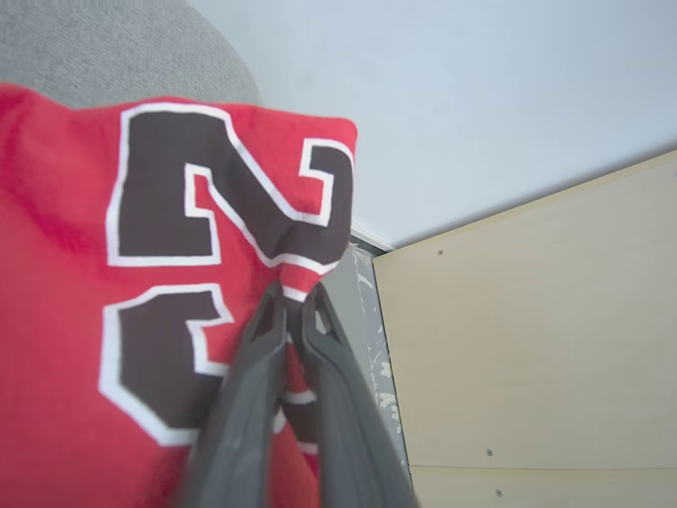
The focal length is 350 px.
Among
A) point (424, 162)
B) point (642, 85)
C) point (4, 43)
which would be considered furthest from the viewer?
point (424, 162)

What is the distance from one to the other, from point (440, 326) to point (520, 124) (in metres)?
0.447

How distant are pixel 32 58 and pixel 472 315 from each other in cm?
78.0

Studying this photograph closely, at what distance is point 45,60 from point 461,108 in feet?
1.803

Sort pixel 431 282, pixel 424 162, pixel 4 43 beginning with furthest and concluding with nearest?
pixel 431 282, pixel 424 162, pixel 4 43

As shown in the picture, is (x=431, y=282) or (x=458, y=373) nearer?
(x=458, y=373)

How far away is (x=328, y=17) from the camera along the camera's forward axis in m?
0.420

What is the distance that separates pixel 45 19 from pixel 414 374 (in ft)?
2.807

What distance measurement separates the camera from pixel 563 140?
64.3cm

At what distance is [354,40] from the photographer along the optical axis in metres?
0.450

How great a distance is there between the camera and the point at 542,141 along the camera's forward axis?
2.135 ft

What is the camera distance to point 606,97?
554 mm

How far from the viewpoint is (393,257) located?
1.010m

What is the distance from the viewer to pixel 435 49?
0.478 meters

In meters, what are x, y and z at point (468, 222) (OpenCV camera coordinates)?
(0.323, -0.077, 0.907)

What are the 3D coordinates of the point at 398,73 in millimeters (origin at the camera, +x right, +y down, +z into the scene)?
(81, -247, 502)

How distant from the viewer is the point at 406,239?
0.967 metres

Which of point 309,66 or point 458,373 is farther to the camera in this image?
point 458,373

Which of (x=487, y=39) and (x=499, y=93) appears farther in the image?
(x=499, y=93)

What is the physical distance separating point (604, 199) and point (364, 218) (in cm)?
44.3

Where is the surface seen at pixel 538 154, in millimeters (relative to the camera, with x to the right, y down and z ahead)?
(369, -183, 687)

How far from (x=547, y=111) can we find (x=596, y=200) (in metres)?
0.170

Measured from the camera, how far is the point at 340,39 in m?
0.447
